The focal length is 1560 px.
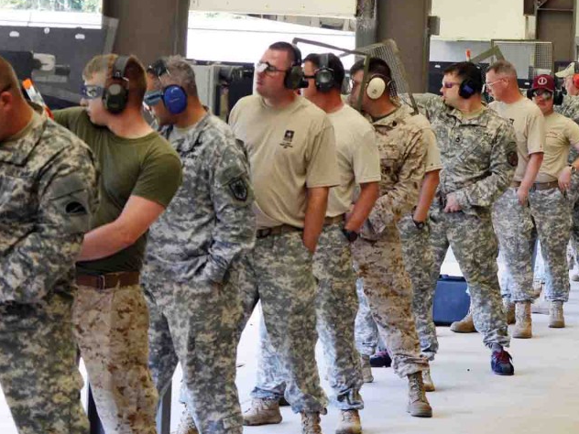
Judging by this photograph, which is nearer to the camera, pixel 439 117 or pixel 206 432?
pixel 206 432

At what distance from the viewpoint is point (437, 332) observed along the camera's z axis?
11.7 m

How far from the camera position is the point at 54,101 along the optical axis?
7.25 m

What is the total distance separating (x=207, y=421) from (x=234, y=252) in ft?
2.34

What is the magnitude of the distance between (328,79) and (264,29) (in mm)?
15911

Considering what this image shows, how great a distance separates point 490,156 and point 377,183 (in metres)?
2.20

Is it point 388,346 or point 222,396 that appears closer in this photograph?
point 222,396

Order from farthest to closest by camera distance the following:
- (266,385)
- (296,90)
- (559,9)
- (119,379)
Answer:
(559,9) → (266,385) → (296,90) → (119,379)

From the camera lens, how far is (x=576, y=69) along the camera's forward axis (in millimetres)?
14635

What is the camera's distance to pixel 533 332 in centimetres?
1203

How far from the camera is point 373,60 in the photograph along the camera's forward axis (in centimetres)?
877

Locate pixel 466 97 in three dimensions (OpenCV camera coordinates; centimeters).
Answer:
(112, -76, 982)

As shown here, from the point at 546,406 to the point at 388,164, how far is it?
1698mm

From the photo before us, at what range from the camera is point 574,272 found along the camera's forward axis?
52.4 ft

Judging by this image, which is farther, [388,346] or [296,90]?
[388,346]

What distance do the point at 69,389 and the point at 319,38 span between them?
61.6ft

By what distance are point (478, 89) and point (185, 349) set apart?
4.35 metres

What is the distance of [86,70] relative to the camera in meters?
5.57

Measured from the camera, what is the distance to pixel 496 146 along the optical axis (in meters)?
9.82

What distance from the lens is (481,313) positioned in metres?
10.0

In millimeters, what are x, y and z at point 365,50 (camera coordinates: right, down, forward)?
(518, -1126, 10550)

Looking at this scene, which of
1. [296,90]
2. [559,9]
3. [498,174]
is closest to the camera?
[296,90]

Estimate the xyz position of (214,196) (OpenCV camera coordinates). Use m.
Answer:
(-0.28, -0.08, 5.94)
